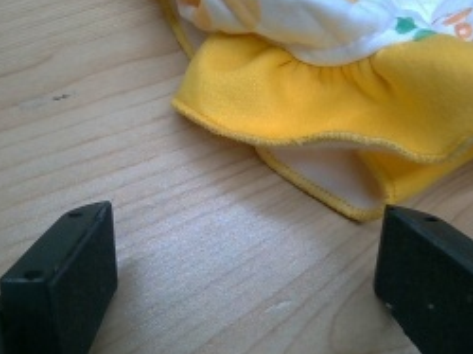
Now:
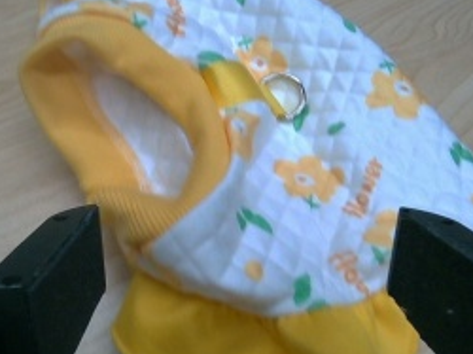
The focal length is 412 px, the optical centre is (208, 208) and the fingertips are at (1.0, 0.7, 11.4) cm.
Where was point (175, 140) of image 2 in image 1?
out of view
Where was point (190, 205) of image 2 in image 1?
out of view
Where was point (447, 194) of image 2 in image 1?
out of view
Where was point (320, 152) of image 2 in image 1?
out of view
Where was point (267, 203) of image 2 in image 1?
out of view
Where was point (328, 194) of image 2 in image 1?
out of view
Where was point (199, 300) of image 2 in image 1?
[279, 47]
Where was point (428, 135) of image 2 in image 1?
out of view
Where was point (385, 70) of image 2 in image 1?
out of view
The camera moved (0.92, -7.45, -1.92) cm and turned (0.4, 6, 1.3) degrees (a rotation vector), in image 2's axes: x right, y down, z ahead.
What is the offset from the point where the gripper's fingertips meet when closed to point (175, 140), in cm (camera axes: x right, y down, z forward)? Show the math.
In image 1: out of view, so can't triangulate
Depth ≈ 16.5 cm
Right of the camera = (x - centre x) · depth / focal length = (175 - 208) · 16.5 / 412 = -1.3 cm
Down from the camera = (y - centre y) · depth / focal length = (140 - 208) · 16.5 / 412 = -2.7 cm
From the fingertips = (right, down, depth) - fingertips = (-1.3, -2.7, 16.5) - (1.0, 0.7, 11.4) = (-2.3, -3.4, 5.1) cm
If I closed now, would that point be between the fingertips? no
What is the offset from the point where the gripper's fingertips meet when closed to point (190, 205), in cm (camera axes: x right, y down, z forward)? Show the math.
In image 1: out of view, so can't triangulate
Depth ≈ 12.7 cm
Right of the camera = (x - centre x) · depth / focal length = (190 - 208) · 12.7 / 412 = -0.6 cm
Down from the camera = (y - centre y) · depth / focal length = (205 - 208) · 12.7 / 412 = -0.1 cm
From the fingertips = (right, down, depth) - fingertips = (-0.6, -0.1, 12.7) - (1.0, 0.7, 11.4) = (-1.6, -0.8, 1.3) cm
If I closed now, would that point be between the fingertips? no
